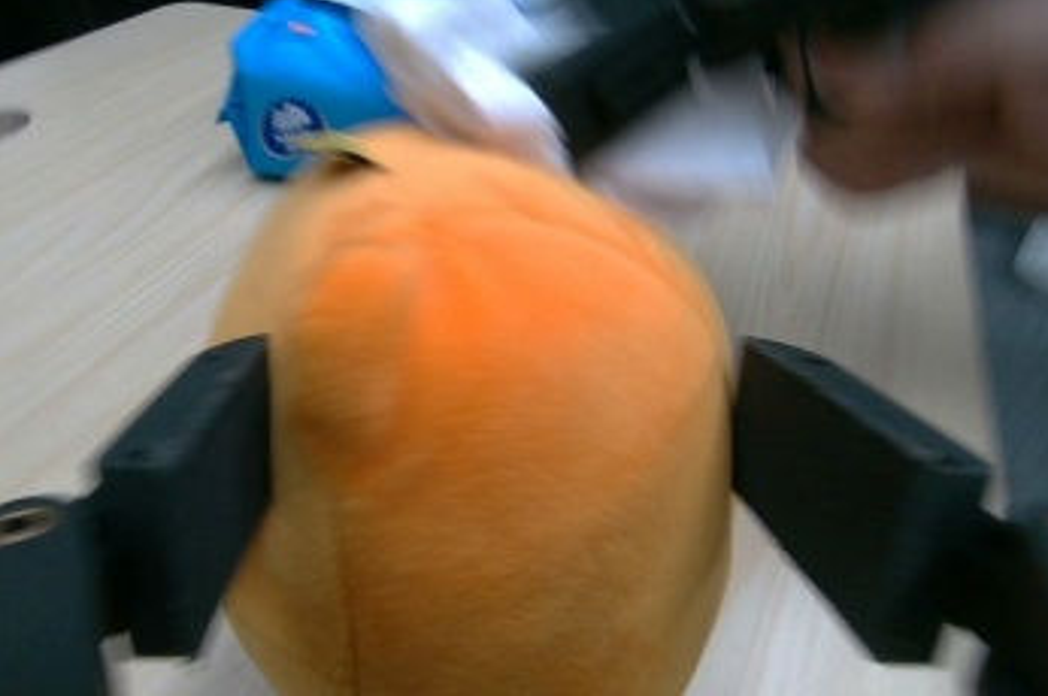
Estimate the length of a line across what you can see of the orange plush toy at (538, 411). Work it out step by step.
Real size ~ 6.5 cm
Edge pixels: (274, 411), (728, 411)
Apparent size = 728 - 274 = 454 px
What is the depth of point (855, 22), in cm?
11.8
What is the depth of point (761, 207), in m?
0.311
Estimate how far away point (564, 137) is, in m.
0.121
